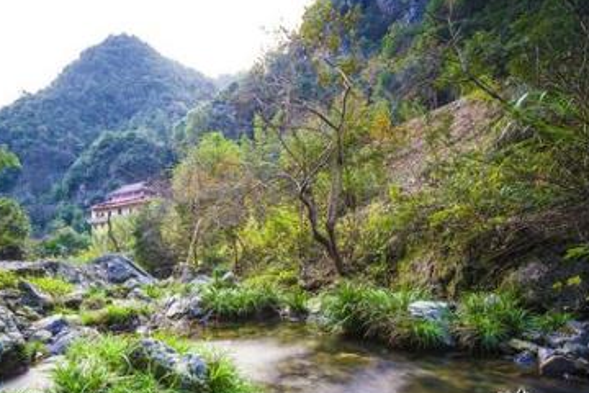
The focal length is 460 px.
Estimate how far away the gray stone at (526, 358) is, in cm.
606.6
